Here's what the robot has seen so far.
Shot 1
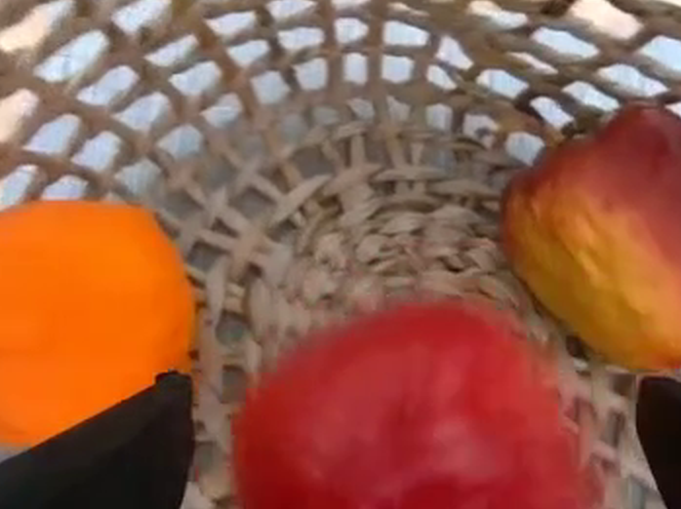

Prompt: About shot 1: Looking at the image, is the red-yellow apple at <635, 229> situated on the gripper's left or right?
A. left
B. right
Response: B.

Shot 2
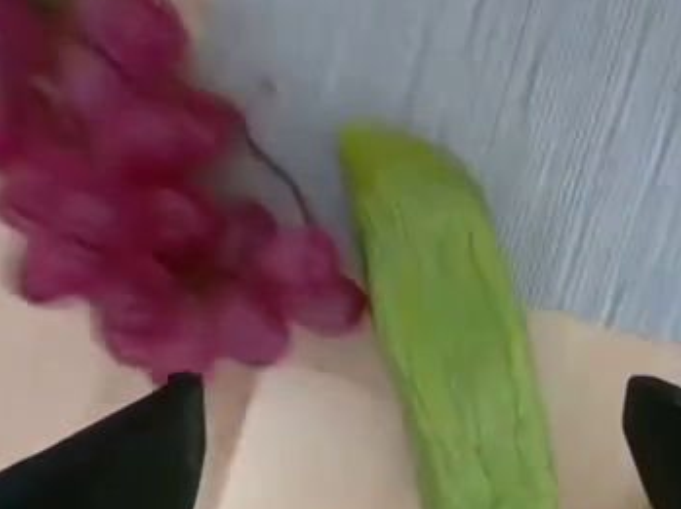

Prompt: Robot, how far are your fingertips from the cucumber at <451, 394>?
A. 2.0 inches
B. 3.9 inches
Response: A.

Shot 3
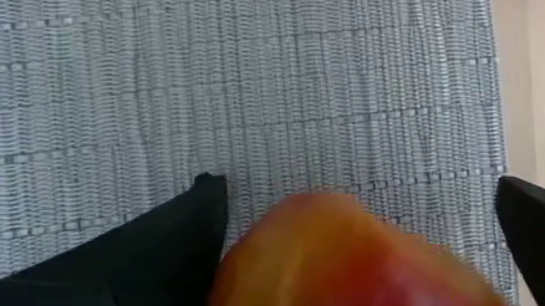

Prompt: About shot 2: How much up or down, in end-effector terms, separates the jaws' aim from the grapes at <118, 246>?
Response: 0.6 inches up

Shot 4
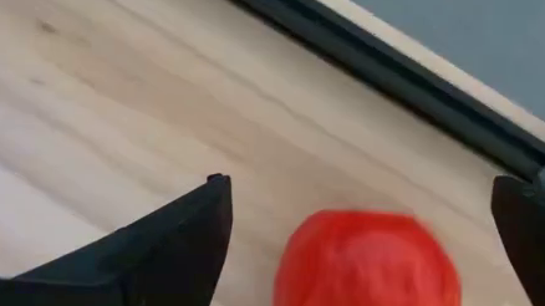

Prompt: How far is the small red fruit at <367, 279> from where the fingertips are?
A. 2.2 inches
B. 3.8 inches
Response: A.

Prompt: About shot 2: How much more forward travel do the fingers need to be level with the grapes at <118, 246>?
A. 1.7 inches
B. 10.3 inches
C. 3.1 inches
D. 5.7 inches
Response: A.

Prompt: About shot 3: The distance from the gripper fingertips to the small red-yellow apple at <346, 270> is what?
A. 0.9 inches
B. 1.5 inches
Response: B.

